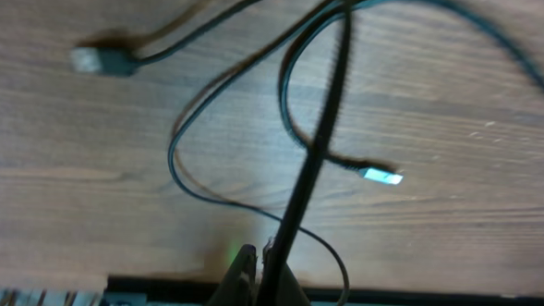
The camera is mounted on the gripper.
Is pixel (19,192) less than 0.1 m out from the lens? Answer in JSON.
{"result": false}

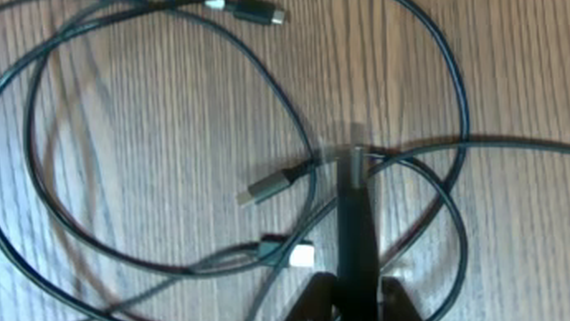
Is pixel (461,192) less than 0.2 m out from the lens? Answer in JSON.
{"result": false}

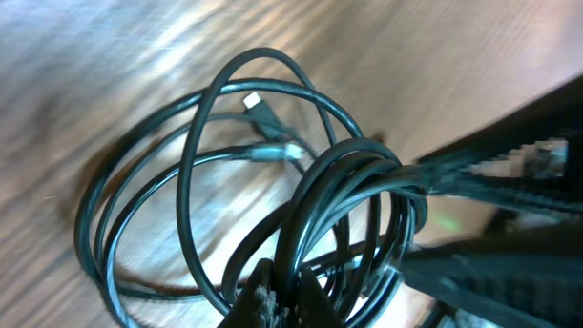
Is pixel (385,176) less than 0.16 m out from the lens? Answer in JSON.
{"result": true}

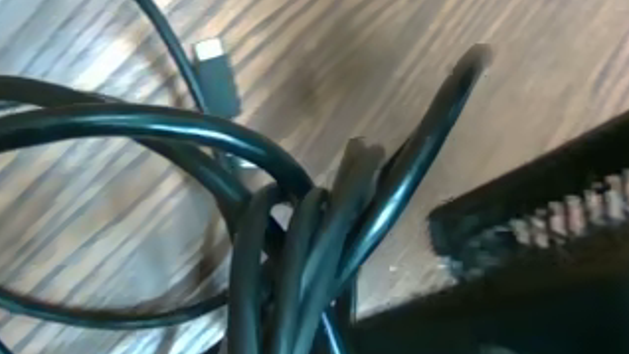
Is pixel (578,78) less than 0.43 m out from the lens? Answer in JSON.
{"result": true}

